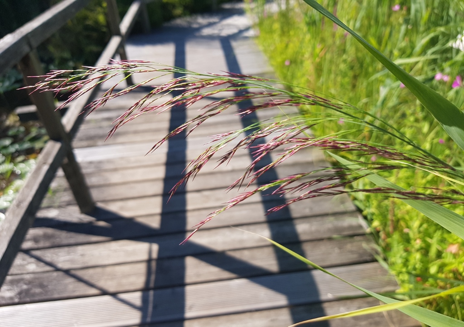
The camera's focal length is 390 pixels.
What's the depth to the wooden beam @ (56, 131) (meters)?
It's about 1.69 m away.
